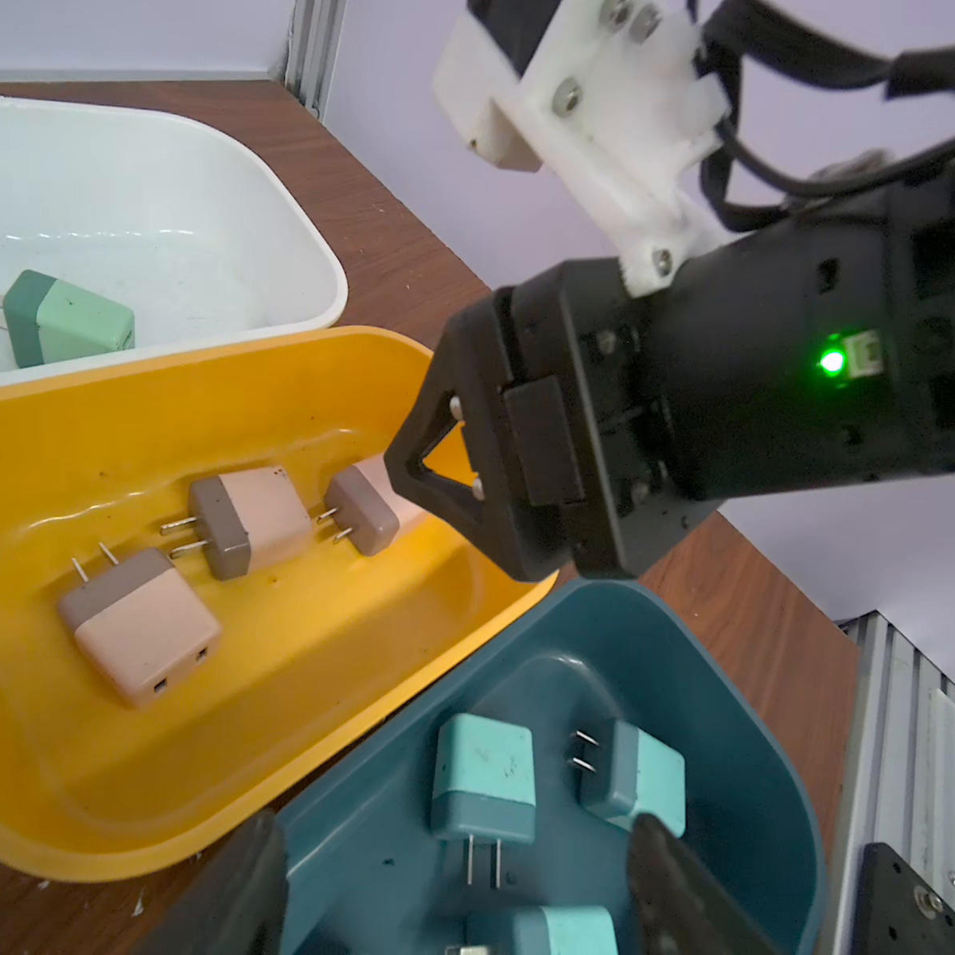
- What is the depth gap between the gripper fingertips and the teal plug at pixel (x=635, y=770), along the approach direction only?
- 5 inches.
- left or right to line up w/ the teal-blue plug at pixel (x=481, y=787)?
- Right.
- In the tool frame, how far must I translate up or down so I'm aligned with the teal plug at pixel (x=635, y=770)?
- Move the gripper 5 inches down.
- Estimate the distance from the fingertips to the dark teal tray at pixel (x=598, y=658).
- 9 inches.
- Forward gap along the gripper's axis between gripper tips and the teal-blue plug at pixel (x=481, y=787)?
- 4 inches.
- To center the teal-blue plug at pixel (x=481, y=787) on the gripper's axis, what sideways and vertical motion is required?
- 1 inch to the right, 4 inches down.
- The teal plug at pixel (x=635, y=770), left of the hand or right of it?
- Right.
